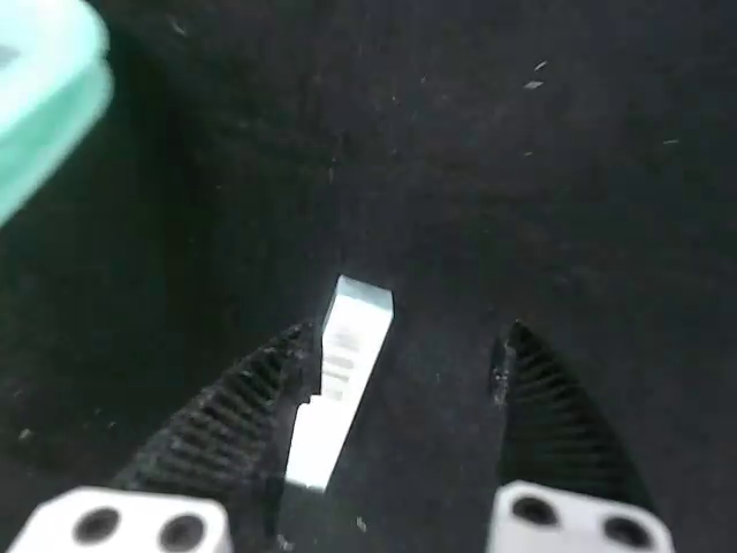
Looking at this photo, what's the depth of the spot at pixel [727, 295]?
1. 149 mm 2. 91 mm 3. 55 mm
1
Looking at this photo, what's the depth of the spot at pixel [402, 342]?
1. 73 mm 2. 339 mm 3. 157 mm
3
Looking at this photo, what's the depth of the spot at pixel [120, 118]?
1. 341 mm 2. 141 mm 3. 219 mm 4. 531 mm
2
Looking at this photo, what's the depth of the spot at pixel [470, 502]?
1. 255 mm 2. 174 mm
2
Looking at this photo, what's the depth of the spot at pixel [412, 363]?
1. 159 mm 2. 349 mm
1
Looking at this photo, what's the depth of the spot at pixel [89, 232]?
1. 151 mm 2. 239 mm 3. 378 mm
1
